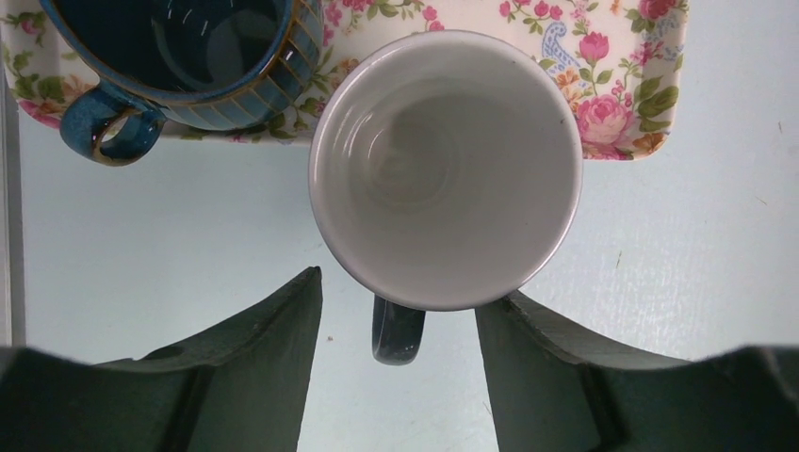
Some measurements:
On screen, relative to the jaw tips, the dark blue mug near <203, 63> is higher.
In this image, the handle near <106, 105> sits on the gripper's left.
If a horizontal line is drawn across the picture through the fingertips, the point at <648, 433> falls below it.
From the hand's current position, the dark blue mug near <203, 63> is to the left.
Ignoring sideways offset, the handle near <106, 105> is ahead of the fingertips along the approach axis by 1.3 inches.
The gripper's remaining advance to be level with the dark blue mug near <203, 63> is 3.6 inches.
